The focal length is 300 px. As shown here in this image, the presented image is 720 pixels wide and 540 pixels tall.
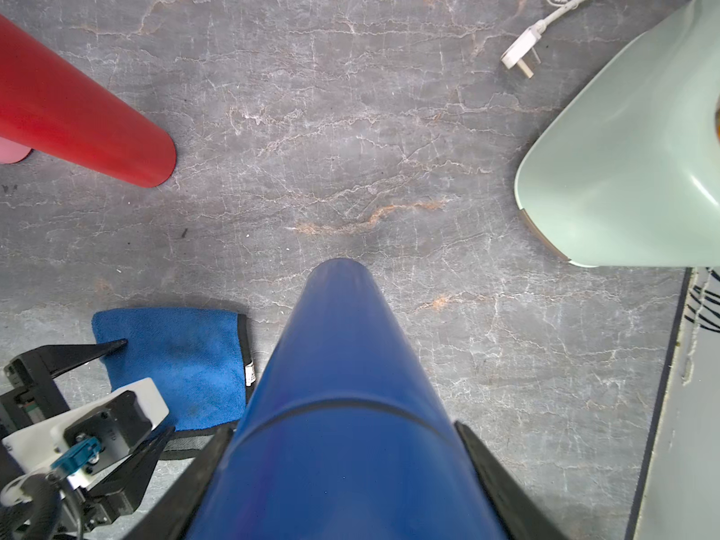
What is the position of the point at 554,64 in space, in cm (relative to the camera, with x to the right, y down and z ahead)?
(20.9, -20.8, 33.9)

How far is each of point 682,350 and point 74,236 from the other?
2.295ft

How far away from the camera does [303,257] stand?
1.094ft

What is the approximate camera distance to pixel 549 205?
285 millimetres

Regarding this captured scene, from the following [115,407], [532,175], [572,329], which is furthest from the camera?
[572,329]

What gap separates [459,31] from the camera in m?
0.33

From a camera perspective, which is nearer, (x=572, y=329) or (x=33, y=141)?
(x=33, y=141)

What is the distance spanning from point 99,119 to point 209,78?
0.14 metres

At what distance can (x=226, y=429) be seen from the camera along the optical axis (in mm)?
80

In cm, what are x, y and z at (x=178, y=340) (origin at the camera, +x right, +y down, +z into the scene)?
(-18.8, 6.8, 30.3)

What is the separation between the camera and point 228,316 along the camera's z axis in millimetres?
316

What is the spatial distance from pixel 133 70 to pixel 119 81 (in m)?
0.02

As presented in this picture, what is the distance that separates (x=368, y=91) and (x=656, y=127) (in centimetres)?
24.3

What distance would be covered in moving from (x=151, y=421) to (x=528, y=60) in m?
0.47

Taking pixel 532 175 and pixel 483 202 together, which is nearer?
pixel 532 175

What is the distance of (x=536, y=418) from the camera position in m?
0.35

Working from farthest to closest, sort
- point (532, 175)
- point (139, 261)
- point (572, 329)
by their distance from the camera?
point (572, 329), point (139, 261), point (532, 175)

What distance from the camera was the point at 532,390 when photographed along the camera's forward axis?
348mm

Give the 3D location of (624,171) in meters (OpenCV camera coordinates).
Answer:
(0.172, -0.060, 0.207)

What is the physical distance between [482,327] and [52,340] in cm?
48.7

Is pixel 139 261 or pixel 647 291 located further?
pixel 647 291

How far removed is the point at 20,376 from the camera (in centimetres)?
21.2

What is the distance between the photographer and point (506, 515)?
0.205 ft
